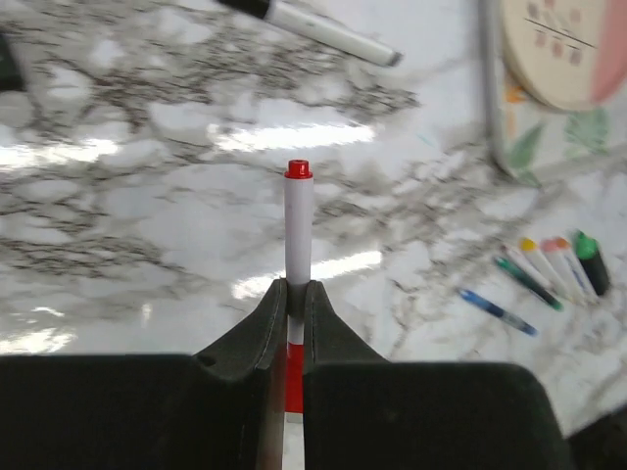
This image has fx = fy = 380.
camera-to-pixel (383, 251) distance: 28.5 centimeters.
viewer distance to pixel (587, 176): 39.1 centimeters.
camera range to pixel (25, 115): 17.7 centimeters.
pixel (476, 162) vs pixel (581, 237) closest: Pixel (476, 162).
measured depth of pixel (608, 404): 48.8 centimeters.
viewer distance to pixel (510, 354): 37.7 centimeters.
